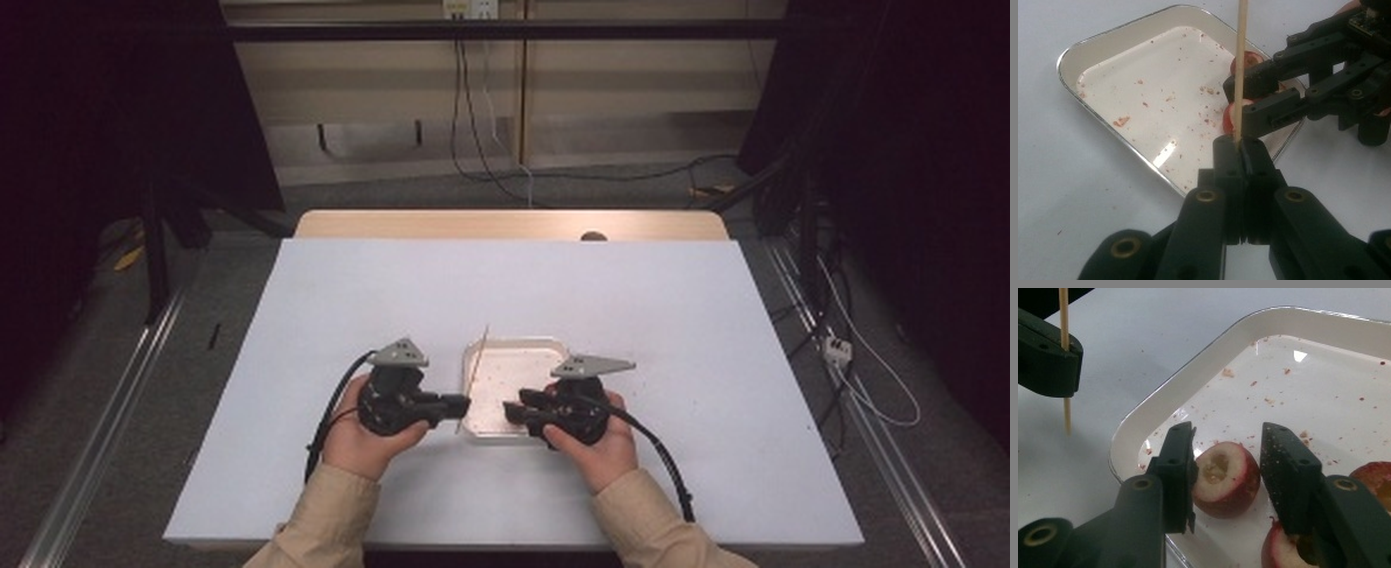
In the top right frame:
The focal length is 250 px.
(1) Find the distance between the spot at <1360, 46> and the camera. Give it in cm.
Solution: 16.7
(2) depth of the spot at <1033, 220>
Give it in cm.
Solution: 12.9
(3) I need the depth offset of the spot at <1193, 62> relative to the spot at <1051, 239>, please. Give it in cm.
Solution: 9.0
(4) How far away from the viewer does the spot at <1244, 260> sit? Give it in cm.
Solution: 14.7
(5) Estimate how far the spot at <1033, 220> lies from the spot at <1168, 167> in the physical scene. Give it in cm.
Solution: 7.4
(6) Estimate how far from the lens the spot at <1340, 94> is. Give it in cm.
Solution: 14.7
